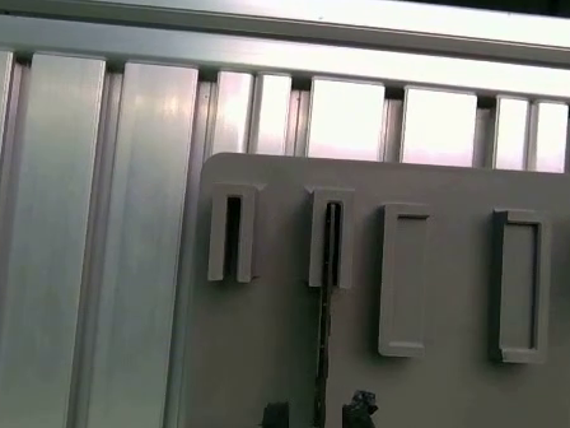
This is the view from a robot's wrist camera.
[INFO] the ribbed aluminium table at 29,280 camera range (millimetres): 207
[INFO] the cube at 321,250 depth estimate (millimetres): Can't see any cube.
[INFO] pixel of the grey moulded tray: 449,406
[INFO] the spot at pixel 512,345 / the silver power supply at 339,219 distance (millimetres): Not visible.
